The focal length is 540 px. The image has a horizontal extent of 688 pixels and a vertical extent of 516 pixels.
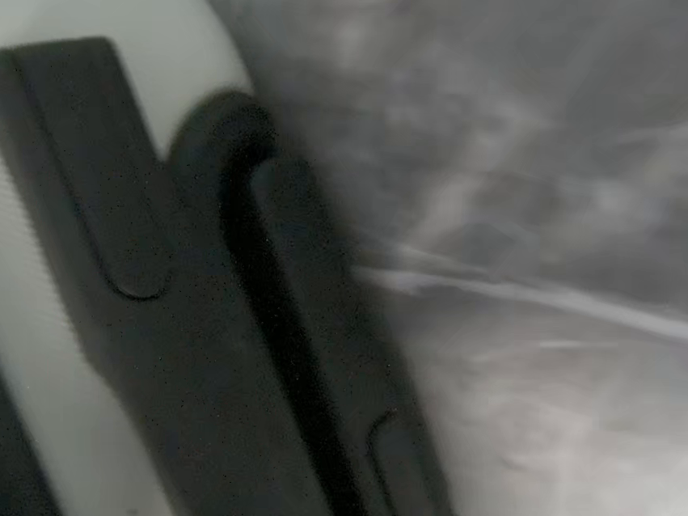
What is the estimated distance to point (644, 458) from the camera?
10.4cm

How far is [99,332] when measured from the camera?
0.08 metres

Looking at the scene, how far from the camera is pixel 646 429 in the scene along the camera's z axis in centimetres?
10.3

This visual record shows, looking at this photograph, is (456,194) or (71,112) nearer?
(71,112)

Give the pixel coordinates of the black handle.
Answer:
(237, 382)

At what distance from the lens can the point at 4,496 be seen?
6.9 centimetres

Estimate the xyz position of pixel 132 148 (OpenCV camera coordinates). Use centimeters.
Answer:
(-3.4, -1.6, 8.4)

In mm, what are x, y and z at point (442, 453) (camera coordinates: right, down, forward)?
(25, 49, 143)

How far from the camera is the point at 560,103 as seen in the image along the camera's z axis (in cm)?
9.8

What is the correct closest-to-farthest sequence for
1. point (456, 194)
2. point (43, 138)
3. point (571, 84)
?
1. point (43, 138)
2. point (571, 84)
3. point (456, 194)

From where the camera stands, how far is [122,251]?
0.08m

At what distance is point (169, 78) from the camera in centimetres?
10.3

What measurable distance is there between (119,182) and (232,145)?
2.9cm

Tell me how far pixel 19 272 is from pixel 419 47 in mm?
85

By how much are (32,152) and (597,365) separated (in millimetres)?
102

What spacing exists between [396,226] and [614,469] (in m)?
0.07

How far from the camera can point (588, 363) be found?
0.11 m

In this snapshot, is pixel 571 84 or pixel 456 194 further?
pixel 456 194
